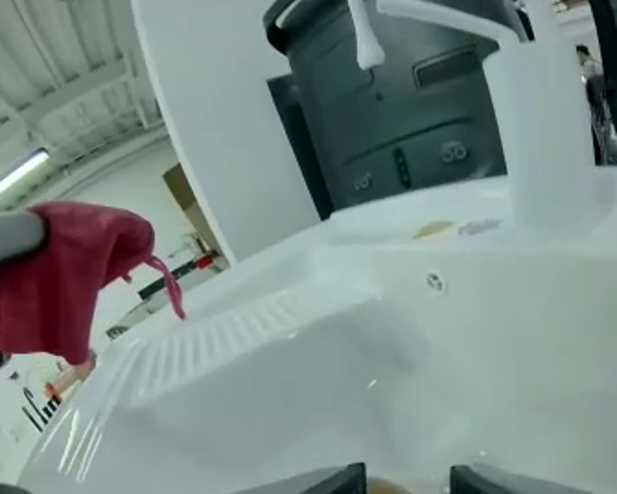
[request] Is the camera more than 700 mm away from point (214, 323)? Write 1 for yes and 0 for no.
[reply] 0
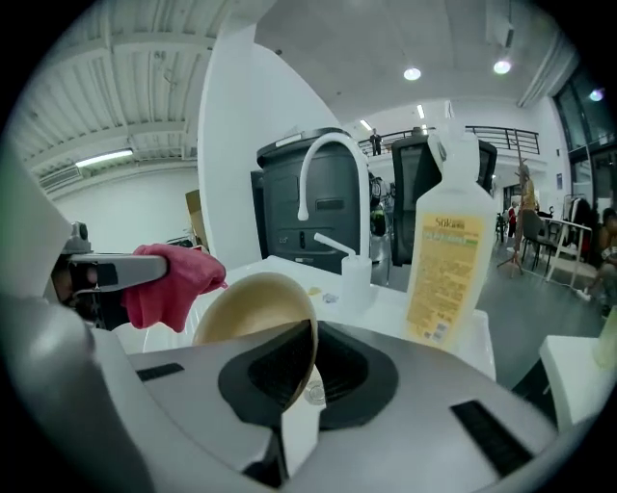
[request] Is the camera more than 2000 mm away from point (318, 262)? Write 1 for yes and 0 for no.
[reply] 0
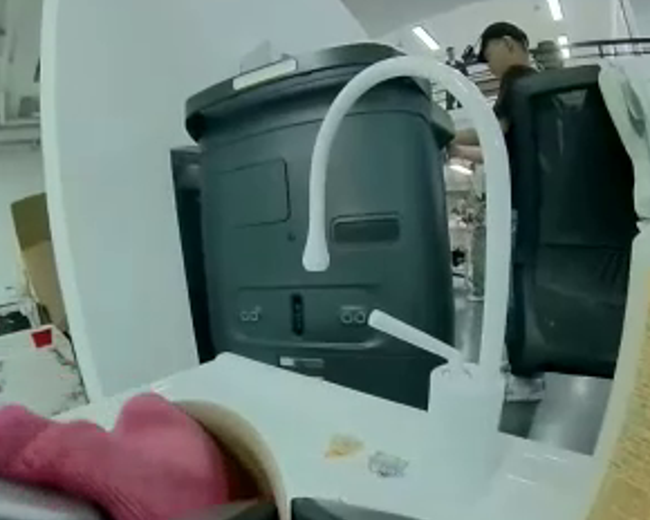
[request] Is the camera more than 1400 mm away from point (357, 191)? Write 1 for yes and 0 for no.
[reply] 0
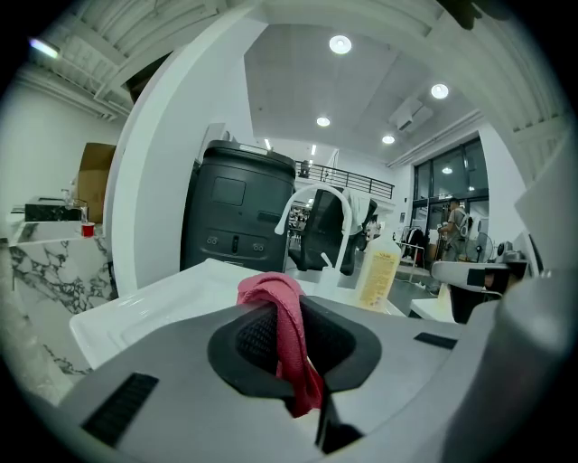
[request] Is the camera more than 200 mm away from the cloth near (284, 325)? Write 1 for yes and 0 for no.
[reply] 0
